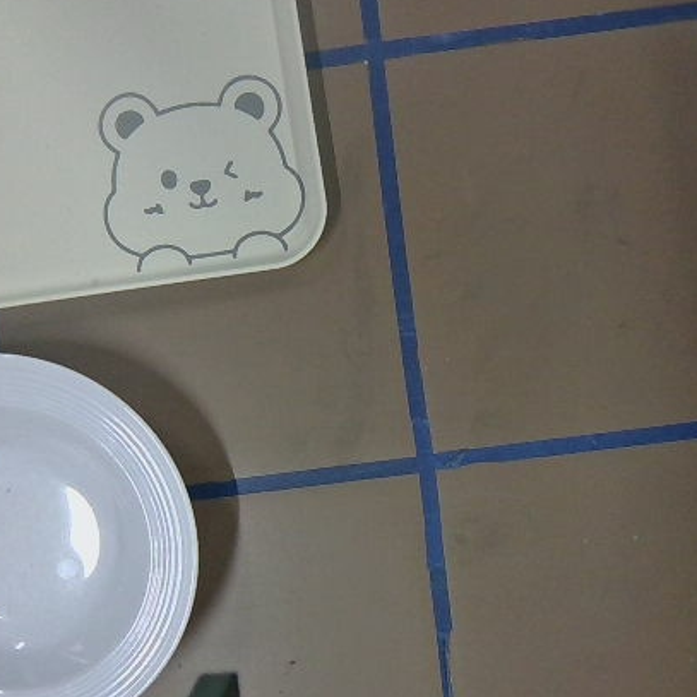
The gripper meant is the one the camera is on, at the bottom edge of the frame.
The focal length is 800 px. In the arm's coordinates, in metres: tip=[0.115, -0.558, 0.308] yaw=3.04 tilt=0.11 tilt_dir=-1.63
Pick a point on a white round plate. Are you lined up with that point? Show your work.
White round plate: at (33, 554)
Spot straight below the gripper: (444, 496)
Error right in the image ~ -0.244 m
Error up in the image ~ -0.030 m
Image right, in the arm's axes = (cos(yaw), sin(yaw)) = (cos(3.04), sin(3.04)) = (-0.995, 0.101)
Image up, in the arm's axes = (-sin(yaw), cos(yaw)) = (-0.101, -0.995)
Move = error right * image right + error up * image up = -0.244 * (-0.995, 0.101) + (-0.030) * (-0.101, -0.995) = (0.246, 0.005) m
Target = tip + move = (0.115, -0.558) + (0.246, 0.005) = (0.361, -0.553) m
Length of the move = sqrt(0.246**2 + 0.005**2) = 0.246 m
Lined up (within 0.02 m)? 0.246 >= 0.02, so no
